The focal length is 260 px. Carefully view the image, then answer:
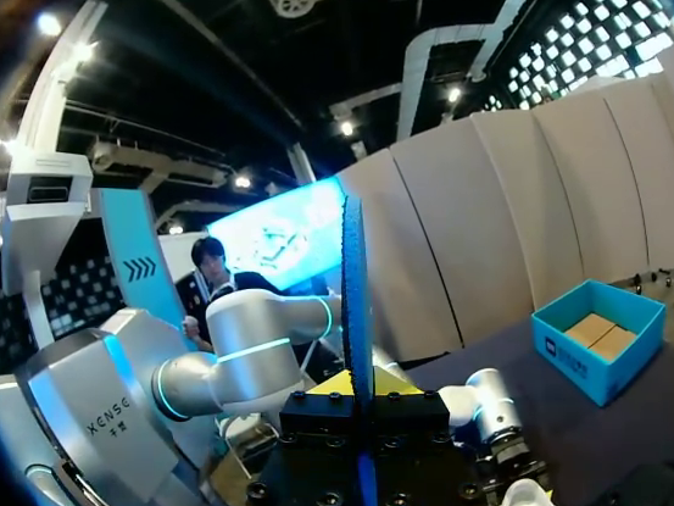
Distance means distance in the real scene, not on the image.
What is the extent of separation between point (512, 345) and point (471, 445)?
0.46 meters

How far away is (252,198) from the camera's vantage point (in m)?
6.18

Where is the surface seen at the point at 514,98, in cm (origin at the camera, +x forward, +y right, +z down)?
(375.1, 361.9, -345.2)

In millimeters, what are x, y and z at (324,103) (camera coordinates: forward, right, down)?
(4953, -348, -3291)

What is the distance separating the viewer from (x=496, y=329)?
172.5 centimetres

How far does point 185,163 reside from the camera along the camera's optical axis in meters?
4.69

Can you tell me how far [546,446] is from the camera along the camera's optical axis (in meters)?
0.29

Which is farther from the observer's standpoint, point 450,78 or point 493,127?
point 450,78

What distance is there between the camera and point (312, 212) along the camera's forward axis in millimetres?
1851

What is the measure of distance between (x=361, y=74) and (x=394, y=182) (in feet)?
13.20

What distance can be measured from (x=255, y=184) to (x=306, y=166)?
1.32 m

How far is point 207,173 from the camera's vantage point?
5.24 metres

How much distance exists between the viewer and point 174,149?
4138 mm

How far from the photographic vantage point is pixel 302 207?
183.7 centimetres

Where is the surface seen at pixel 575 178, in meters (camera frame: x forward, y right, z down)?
(1.426, 2.020, -0.716)

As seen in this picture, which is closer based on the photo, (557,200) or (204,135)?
(557,200)

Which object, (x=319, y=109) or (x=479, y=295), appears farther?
(x=319, y=109)

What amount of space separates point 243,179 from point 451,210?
5340mm

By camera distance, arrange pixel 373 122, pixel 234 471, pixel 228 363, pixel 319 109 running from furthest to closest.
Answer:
pixel 373 122, pixel 319 109, pixel 234 471, pixel 228 363

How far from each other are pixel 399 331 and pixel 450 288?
0.59 m

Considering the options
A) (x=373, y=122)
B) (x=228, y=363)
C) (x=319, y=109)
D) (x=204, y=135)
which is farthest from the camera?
(x=373, y=122)

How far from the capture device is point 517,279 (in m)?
1.59

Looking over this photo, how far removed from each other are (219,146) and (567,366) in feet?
20.09
